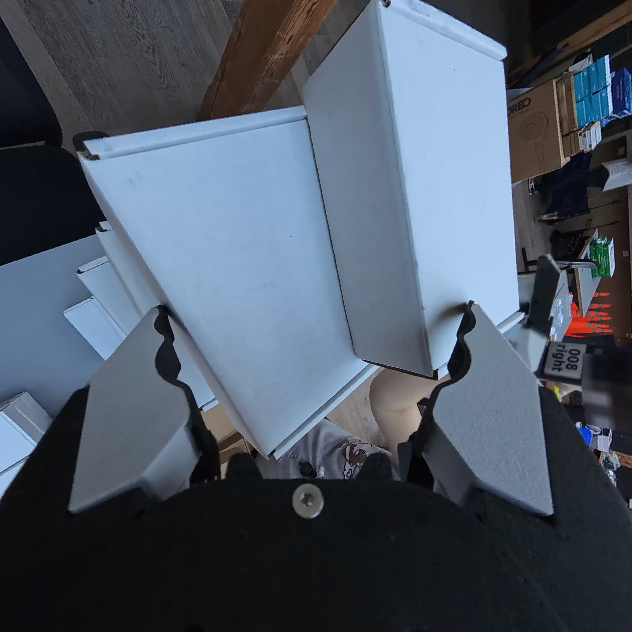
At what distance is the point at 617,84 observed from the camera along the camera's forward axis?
2.42 m

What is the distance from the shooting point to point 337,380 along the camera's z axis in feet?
0.52

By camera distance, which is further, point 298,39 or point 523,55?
point 523,55

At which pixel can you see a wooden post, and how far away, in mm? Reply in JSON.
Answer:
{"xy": [266, 51], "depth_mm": 947}

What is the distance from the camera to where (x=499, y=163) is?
151mm

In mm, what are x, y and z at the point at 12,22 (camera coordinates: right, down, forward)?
(-1252, -1210, 1093)

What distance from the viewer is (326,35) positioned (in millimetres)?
2021

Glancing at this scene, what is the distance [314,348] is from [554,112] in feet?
9.58

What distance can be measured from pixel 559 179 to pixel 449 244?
21.462 feet

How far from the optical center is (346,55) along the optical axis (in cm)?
10.9

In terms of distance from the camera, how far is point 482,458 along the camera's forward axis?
0.06 meters

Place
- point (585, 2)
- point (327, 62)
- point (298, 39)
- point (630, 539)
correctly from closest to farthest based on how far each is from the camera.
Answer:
point (630, 539)
point (327, 62)
point (298, 39)
point (585, 2)

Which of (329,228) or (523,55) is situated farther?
(523,55)

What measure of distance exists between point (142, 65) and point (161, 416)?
2016 mm

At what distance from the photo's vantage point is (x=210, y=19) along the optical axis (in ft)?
5.04

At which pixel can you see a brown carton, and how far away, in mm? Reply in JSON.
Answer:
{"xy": [537, 130], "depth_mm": 2048}

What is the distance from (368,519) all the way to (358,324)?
11.2 centimetres

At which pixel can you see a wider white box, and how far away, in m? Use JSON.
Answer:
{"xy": [222, 256], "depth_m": 0.119}

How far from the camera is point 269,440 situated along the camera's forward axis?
135 mm

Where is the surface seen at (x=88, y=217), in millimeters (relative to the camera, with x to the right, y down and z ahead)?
(-718, -312, 835)
